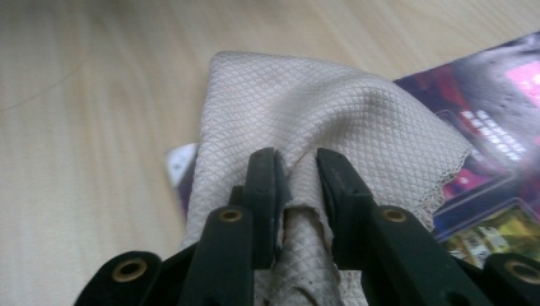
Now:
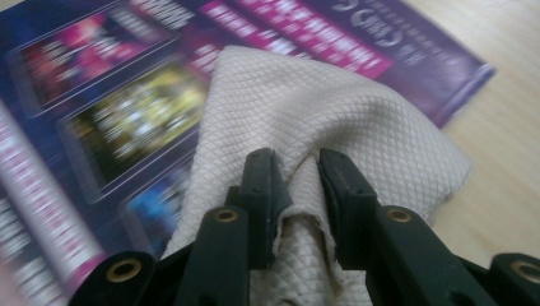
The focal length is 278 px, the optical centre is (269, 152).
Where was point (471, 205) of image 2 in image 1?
out of view
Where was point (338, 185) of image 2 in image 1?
on the gripper
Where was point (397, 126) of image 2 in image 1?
moved
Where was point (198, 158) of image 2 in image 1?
moved
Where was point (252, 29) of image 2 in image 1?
out of view
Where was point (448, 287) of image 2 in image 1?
on the gripper
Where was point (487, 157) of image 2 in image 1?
out of view
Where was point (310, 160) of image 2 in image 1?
moved
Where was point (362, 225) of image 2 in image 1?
on the gripper
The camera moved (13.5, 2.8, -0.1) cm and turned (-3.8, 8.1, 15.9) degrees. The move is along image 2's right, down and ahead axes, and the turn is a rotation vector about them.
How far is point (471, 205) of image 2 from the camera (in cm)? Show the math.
Same point in image 1: out of view, so can't triangulate
Estimated depth ≈ 12.6 cm
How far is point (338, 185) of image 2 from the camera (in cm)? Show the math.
Same point in image 1: it moves with the camera, so can't triangulate
Estimated depth ≈ 7.7 cm
